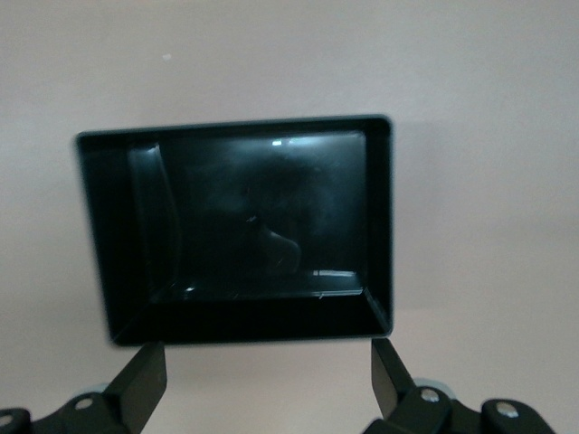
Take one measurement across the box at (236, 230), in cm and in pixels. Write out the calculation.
True span ≈ 33.8 cm
Endpoints: (93, 236), (390, 225)
Span in the image = √((390 − 93)² + (236 − 225)²) = 297 px
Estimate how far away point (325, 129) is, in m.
0.428
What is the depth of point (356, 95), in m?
0.432
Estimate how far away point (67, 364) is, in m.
0.521
